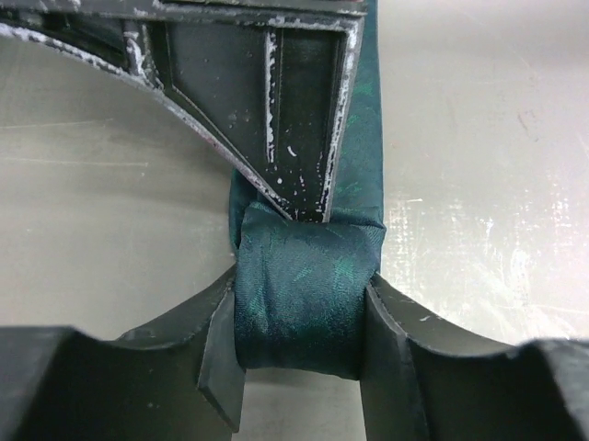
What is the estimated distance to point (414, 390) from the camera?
0.063m

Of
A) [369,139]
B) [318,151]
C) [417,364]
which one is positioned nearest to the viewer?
[417,364]

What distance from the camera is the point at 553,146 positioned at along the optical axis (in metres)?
0.181

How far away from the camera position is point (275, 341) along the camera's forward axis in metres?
0.114

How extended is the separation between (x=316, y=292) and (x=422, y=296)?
6.6 cm

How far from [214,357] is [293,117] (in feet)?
0.248

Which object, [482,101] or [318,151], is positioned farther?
[482,101]

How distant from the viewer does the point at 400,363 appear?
0.234 feet

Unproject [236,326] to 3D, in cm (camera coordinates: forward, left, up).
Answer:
(11.0, 1.9, -3.3)

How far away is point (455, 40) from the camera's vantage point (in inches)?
7.53

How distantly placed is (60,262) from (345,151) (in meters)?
0.125

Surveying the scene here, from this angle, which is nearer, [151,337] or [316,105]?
[151,337]

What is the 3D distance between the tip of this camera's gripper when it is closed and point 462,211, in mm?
81

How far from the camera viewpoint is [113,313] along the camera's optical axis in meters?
0.143

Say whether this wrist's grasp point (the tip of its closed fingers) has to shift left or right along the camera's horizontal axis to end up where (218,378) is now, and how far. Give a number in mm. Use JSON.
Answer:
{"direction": "left", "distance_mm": 21}

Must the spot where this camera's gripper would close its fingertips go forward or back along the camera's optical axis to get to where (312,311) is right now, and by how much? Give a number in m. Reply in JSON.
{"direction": "back", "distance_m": 0.037}

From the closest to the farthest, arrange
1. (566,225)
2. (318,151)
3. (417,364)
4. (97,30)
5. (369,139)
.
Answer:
(417,364) < (97,30) < (318,151) < (369,139) < (566,225)

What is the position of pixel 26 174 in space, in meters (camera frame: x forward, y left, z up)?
(0.153, 0.118, 0.020)

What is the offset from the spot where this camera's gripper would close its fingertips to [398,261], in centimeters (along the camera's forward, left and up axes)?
(1.0, -4.3, 0.1)

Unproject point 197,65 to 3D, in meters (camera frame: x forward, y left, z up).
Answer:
(0.106, 0.030, 0.046)

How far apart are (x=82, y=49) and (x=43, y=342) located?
0.290 feet

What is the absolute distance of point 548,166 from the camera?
0.585 ft

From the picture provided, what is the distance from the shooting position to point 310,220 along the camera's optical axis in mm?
142

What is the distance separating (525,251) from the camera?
16.6cm

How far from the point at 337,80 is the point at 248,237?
0.193ft

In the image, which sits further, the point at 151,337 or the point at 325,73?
the point at 325,73

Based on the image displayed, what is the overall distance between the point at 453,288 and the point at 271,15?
131mm
